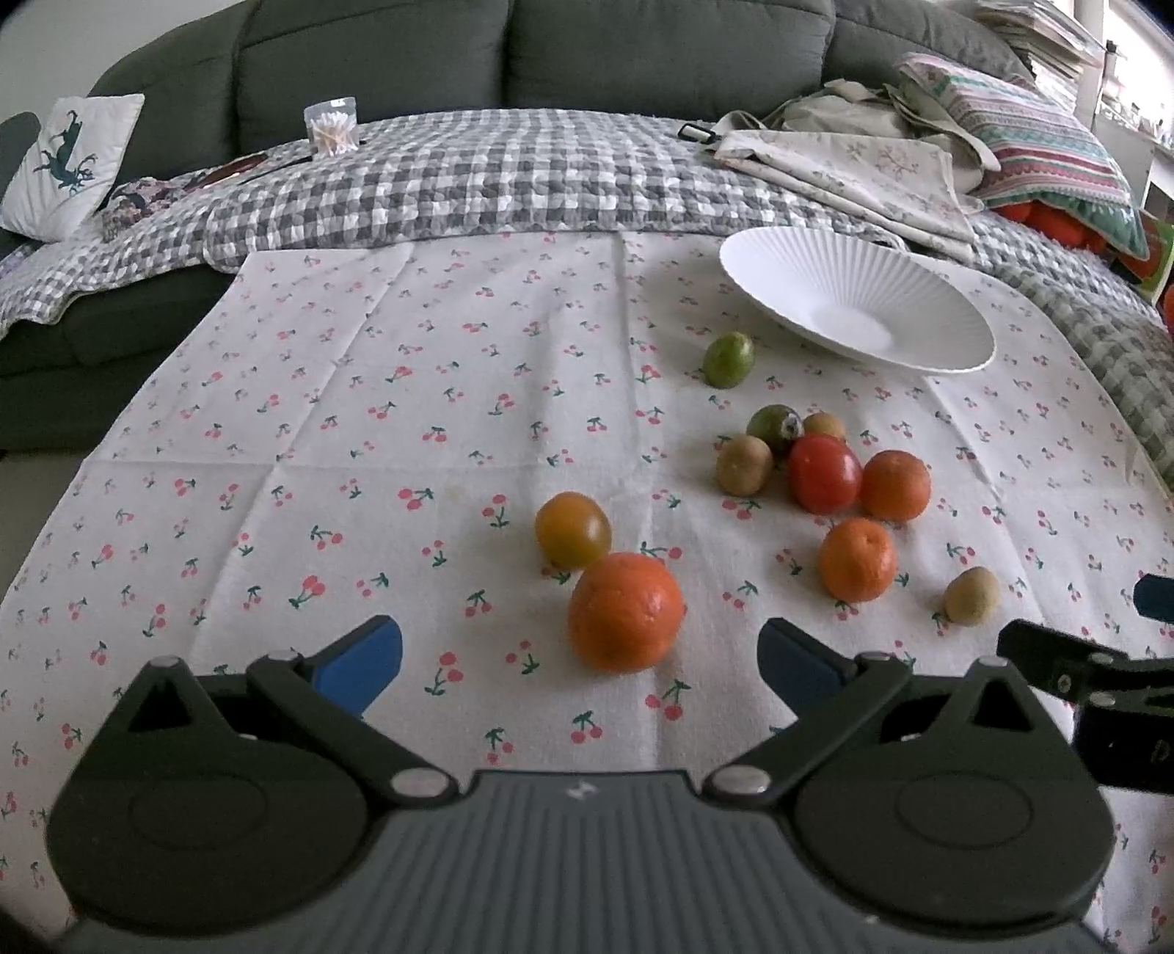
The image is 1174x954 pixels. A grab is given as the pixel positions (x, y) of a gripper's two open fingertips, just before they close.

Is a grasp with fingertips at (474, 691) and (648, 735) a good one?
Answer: No

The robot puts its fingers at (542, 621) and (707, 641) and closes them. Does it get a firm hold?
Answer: Yes

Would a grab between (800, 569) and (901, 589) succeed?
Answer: Yes

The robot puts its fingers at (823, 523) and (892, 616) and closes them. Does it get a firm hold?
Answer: Yes

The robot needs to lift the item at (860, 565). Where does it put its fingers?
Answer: [[799, 536], [903, 606]]

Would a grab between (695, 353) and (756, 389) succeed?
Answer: Yes

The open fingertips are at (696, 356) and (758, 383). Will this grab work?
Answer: Yes

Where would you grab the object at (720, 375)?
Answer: [[682, 349], [773, 391]]

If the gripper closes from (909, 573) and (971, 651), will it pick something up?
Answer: No

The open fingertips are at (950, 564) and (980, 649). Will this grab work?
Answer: Yes

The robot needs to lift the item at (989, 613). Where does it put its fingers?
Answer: [[933, 570], [996, 641]]

